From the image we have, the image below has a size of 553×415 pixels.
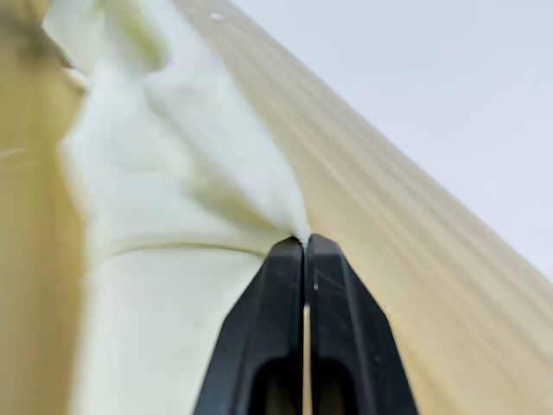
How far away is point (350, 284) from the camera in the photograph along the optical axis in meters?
0.064

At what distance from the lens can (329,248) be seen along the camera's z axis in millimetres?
76
